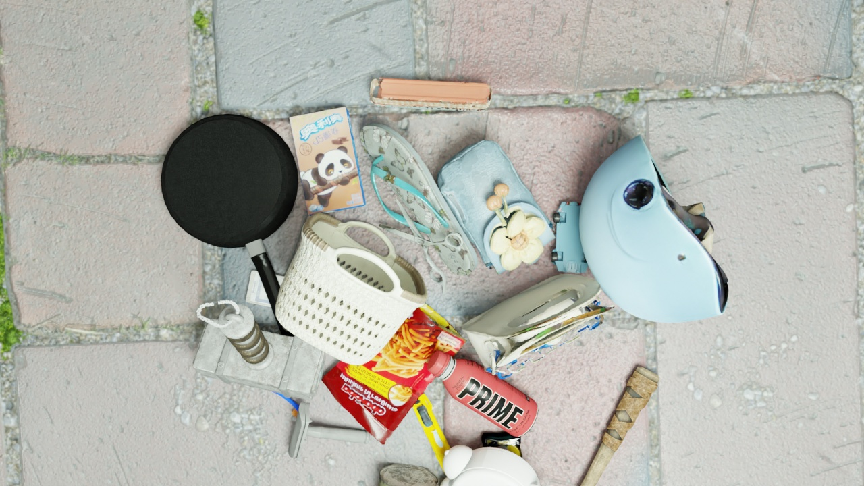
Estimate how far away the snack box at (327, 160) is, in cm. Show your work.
Edges: (317, 111), (336, 210)
Real span parallel to the image plane: about 15.2 cm
Span in pixels = sqrt((336 - 317)^2 + (210 - 111)^2) = 101 px
Focal length: about 620 px
Distance from the camera = focal length * real span / span in pixels = 620 * 15.2 / 101 = 93.3 cm
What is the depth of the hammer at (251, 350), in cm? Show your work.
Edges: (198, 316), (325, 355)
Real span parallel to the image plane: about 17.3 cm
Span in pixels = sqrt((325 - 198)^2 + (355 - 316)^2) = 133 px
Distance from the camera = focal length * real span / span in pixels = 620 * 17.3 / 133 = 80.6 cm
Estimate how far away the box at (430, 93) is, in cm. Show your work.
Edges: (369, 91), (491, 97)
Real span parallel to the image plane: about 18.2 cm
Span in pixels = sqrt((491 - 369)^2 + (97 - 91)^2) = 122 px
Distance from the camera = focal length * real span / span in pixels = 620 * 18.2 / 122 = 92.5 cm
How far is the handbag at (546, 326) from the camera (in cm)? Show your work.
Edges: (477, 355), (600, 286)
Real span parallel to the image plane: about 19.3 cm
Span in pixels = sqrt((600 - 477)^2 + (355 - 286)^2) = 141 px
Distance from the camera = focal length * real span / span in pixels = 620 * 19.3 / 141 = 84.9 cm
